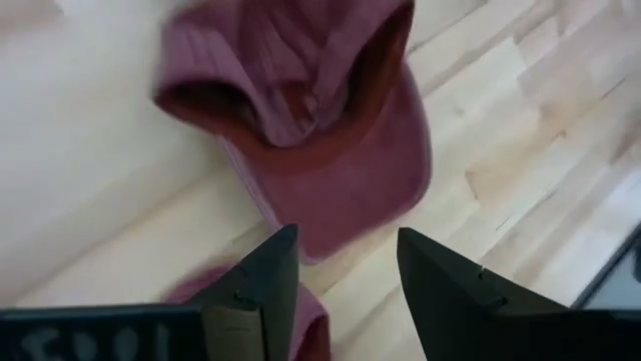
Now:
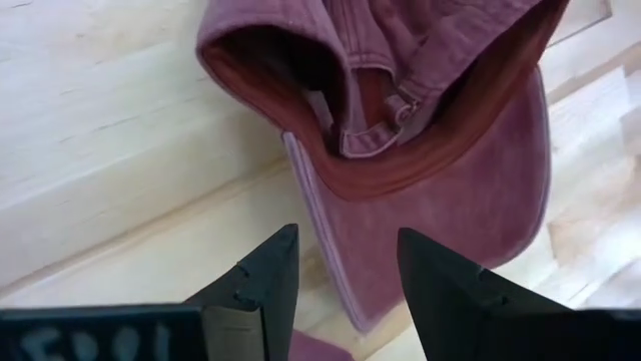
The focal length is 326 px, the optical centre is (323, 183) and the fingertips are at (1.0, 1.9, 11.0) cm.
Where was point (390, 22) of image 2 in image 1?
[297, 42]
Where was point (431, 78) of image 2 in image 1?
[327, 81]
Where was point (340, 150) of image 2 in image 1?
[267, 142]
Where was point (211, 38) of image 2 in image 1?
[158, 93]
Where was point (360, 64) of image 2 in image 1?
[278, 79]
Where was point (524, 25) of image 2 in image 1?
[388, 31]
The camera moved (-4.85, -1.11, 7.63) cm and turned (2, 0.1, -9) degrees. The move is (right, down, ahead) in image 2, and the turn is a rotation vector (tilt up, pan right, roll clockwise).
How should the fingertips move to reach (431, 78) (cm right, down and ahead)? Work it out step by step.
In image 1: (327, 81)
Lens distortion: small
Corrected for the turn = (327, 81) rotated by (-2, -0.1, 9) degrees = (341, 95)
Disparity in x = 341 - 431 = -90 px
Pixels from centre = 341 - 323 = 18 px
Depth = (focal length × move right - pixels from centre × move ahead) / disparity = (326 × (-4.85) - 18 × 7.63) / (-90) = (-1581.1 - 137.34) / (-90) = -1718.44 / (-90) = 19.1 cm
Right of the camera = (x - centre x) × depth / focal length = (431 - 323) × 19.1 / 326 = 6.3 cm
Down from the camera = (y - centre y) × depth / focal length = (78 - 183) × 19.1 / 326 = -6.2 cm
From the fingertips = (right, down, depth) - fingertips = (6.3, -6.2, 19.1) - (1.0, 1.9, 11.0) = (5.3, -8.1, 8.1) cm
Would the fingertips close on that exact spot? no
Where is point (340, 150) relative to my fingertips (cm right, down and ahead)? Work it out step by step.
In image 1: (267, 142)
Lens distortion: small
Corrected for the turn = (267, 142) rotated by (-2, -0.1, 9) degrees = (273, 145)
Disparity in x = 273 - 340 = -67 px
Pixels from centre = 273 - 323 = -50 px
Depth = (focal length × move right - pixels from centre × move ahead) / disparity = (326 × (-4.85) - (-50) × 7.63) / (-67) = (-1581.1 - (-381.5)) / (-67) = -1199.6 / (-67) = 17.9 cm
Right of the camera = (x - centre x) × depth / focal length = (340 - 323) × 17.9 / 326 = 0.9 cm
Down from the camera = (y - centre y) × depth / focal length = (150 - 183) × 17.9 / 326 = -1.8 cm
From the fingertips = (right, down, depth) - fingertips = (0.9, -1.8, 17.9) - (1.0, 1.9, 11.0) = (-0.1, -3.7, 6.9) cm
Would the fingertips close on that exact spot? no
